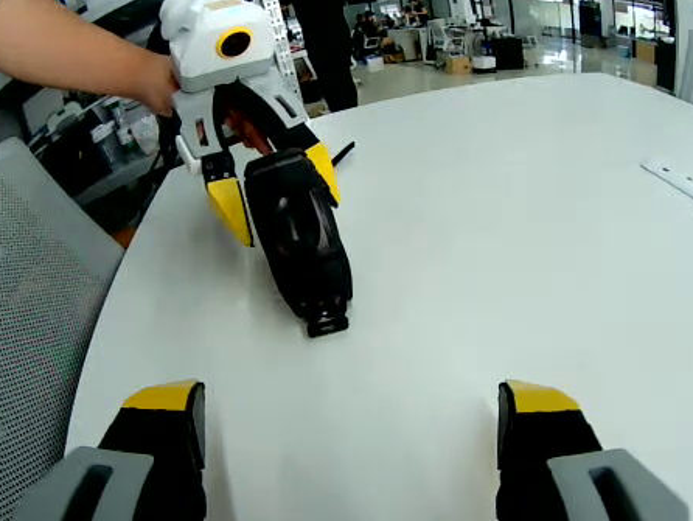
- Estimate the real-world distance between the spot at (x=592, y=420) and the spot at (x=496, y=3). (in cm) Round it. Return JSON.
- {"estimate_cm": 631}
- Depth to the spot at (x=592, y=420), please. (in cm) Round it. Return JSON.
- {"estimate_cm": 11}
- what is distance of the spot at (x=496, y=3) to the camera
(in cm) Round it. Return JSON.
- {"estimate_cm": 392}
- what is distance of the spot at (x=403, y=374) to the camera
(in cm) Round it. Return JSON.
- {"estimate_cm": 16}
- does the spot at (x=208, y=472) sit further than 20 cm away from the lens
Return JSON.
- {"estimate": false}
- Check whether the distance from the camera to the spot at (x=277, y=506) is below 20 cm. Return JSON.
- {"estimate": true}
